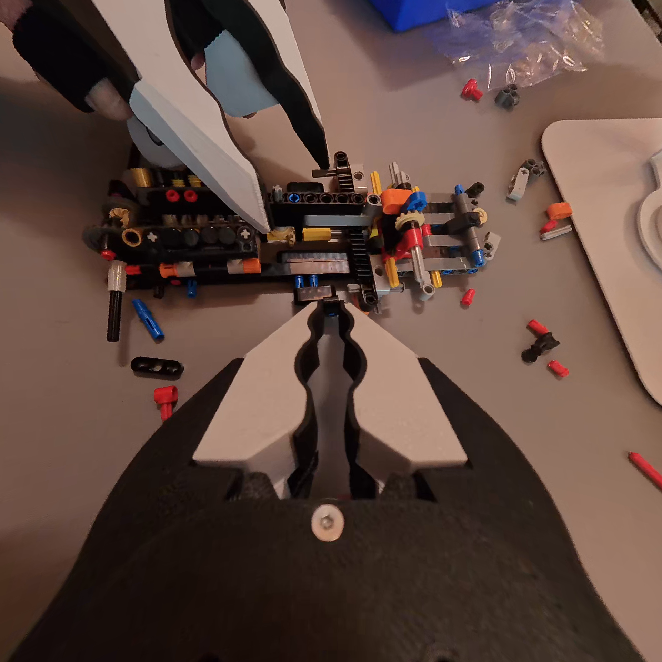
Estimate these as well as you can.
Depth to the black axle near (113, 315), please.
The depth is 5.1 in.
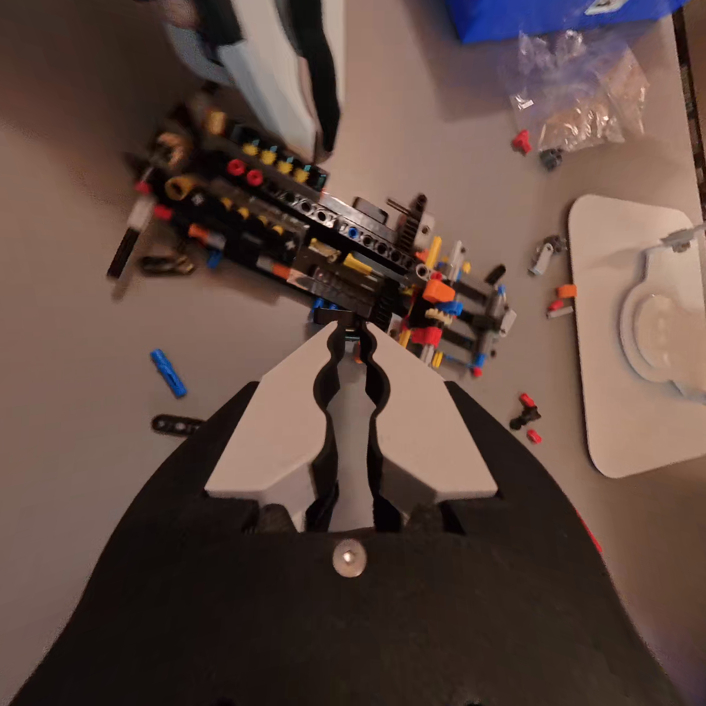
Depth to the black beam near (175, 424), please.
The depth is 5.5 in.
